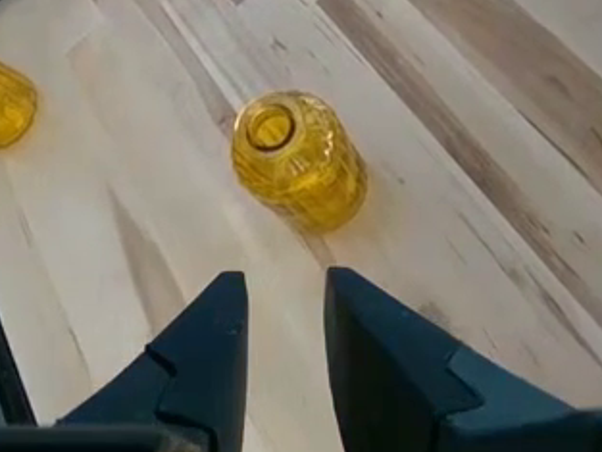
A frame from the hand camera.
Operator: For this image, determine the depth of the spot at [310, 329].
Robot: 37 centimetres
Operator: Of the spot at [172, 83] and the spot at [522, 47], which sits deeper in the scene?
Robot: the spot at [172, 83]
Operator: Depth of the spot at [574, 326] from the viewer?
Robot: 33 centimetres
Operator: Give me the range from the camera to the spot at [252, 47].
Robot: 43 centimetres
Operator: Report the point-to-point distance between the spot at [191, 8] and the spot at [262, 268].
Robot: 21 centimetres
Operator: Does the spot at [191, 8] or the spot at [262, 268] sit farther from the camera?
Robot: the spot at [191, 8]
